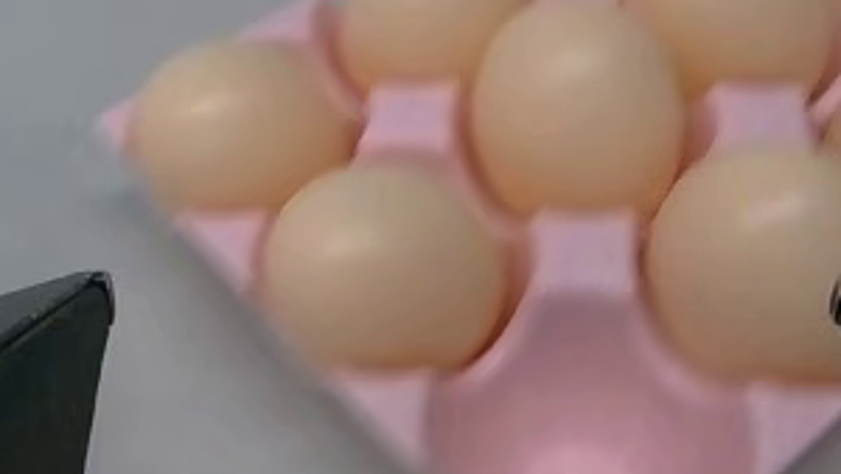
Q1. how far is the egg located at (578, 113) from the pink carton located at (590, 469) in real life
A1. In the real scene, the pink carton located at (590, 469) and the egg located at (578, 113) are separated by 60 mm, point to point.

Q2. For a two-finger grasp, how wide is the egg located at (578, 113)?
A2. The real-world width of the egg located at (578, 113) is close to 37 mm.

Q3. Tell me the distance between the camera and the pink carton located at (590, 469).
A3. The depth of the pink carton located at (590, 469) is 184 mm.

